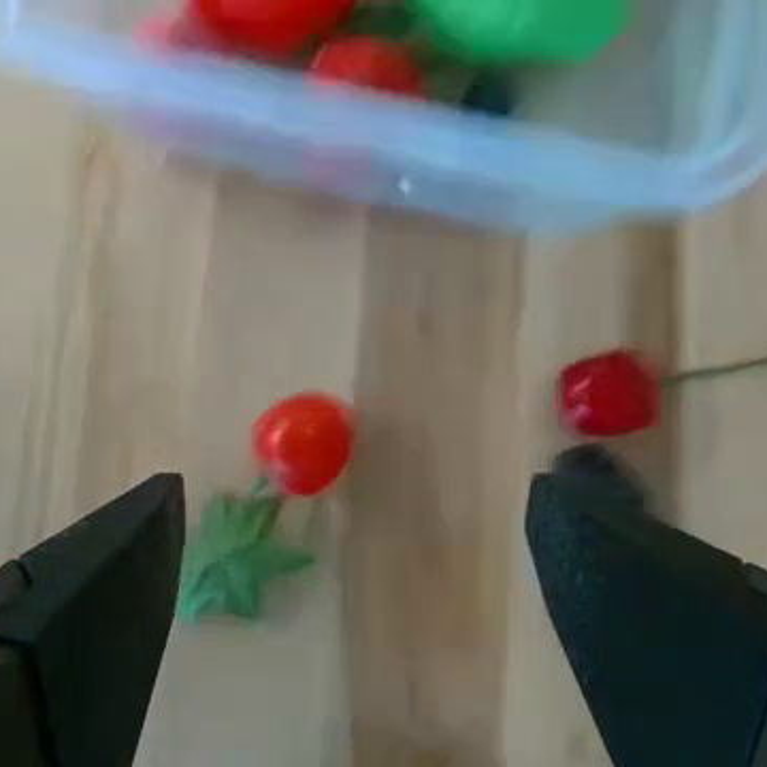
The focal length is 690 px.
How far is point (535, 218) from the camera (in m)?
0.194
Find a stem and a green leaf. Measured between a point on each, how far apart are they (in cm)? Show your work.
Stem: at (733, 367), depth ≈ 18.8 cm
Green leaf: at (233, 559), depth ≈ 16.9 cm
Difference across the image ≈ 14.3 cm
Depth difference = 18.8 − 16.9 = 1.9 cm
Distance = √(difference across the image² + depth difference²) = √(14.3² + 1.9²) = 14.4 cm
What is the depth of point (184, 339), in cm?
19.3
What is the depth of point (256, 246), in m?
0.197
